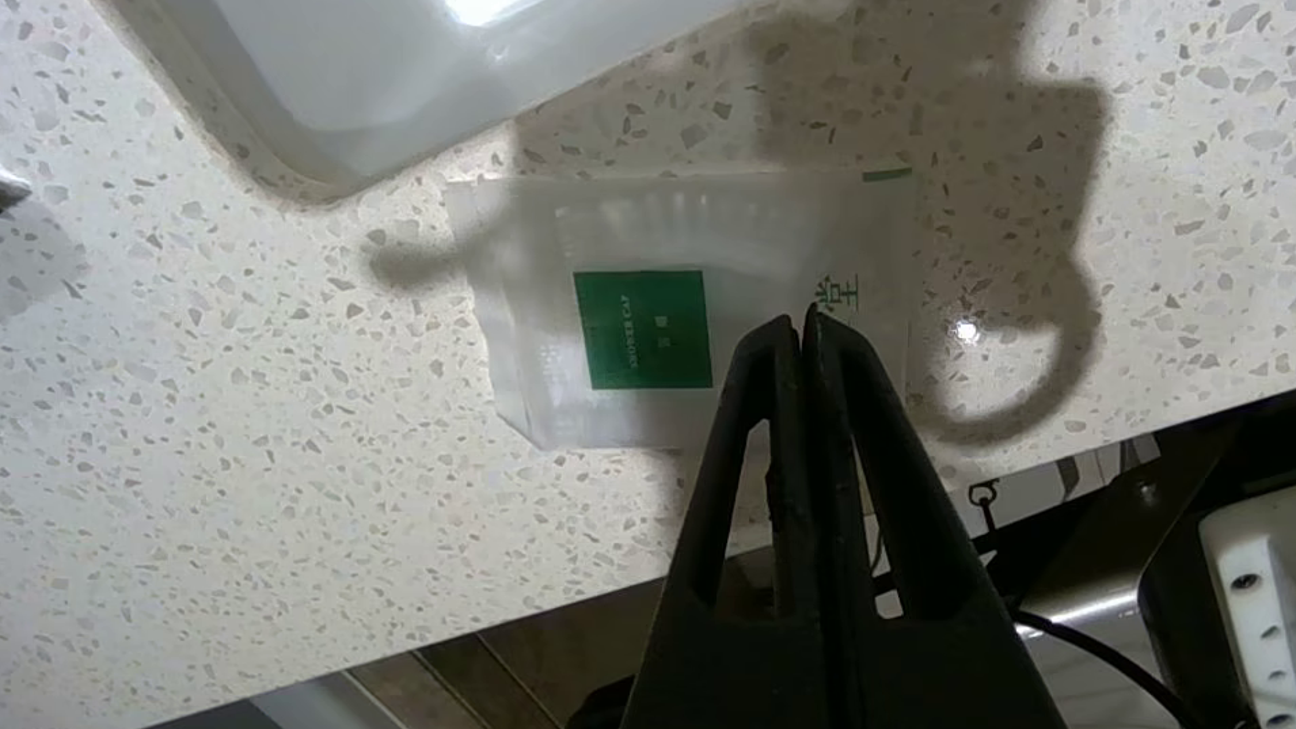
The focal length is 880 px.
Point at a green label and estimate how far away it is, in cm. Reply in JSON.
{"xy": [646, 327], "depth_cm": 19.5}
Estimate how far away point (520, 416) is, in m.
0.214
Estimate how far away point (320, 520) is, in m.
0.246
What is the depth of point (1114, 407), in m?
0.211
